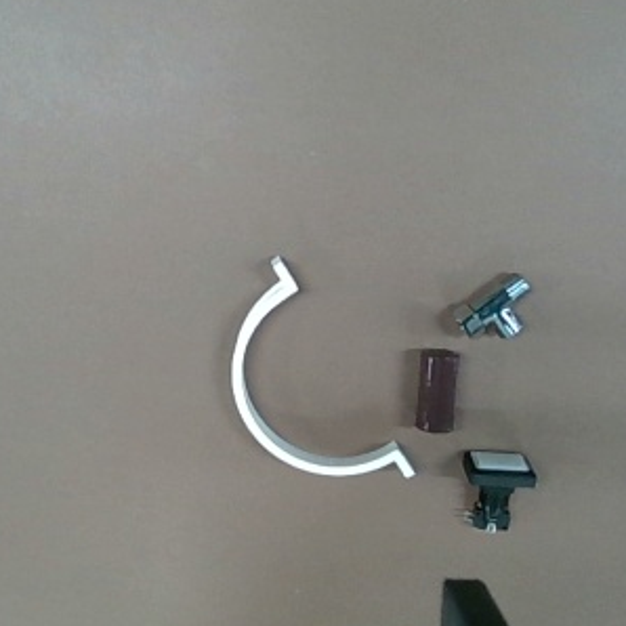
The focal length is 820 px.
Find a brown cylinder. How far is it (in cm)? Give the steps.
Pixel: (440, 366)
Edges: (434, 432), (440, 350)
Span in pixels = √((440 − 434)² + (432 − 350)²) = 82 px
Actual span ≈ 6.4 cm
Depth = focal length × actual span / span in pixels = 820 × 6.4 / 82 = 64.0 cm
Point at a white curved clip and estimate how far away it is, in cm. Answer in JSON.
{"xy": [383, 456], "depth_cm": 63.8}
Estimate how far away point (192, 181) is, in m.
0.62
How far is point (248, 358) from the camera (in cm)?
64.9
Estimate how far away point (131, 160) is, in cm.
62.4
